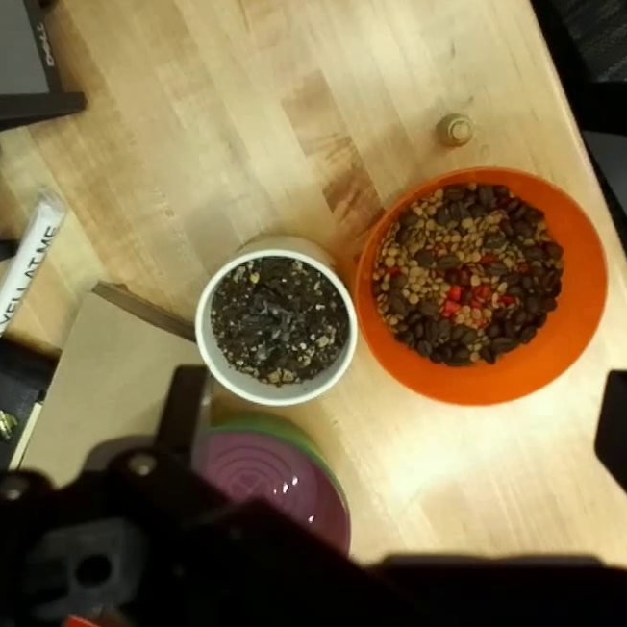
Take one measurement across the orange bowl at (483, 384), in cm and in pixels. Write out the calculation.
Physical size ≈ 12.3 cm
Edge pixels: (458, 171), (504, 401)
Size in pixels = √((504 - 458)² + (401 - 171)²) = 235 px
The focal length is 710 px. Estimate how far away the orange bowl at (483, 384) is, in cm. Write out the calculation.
Depth = focal length × physical size / size in pixels = 710 × 12.3 / 235 = 37.2 cm
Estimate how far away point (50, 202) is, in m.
0.39
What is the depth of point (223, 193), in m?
0.39
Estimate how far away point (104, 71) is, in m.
0.38
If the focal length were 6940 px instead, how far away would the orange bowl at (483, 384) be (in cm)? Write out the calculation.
Depth = focal length × physical size / size in pixels = 6940 × 12.3 / 235 = 363.2 cm
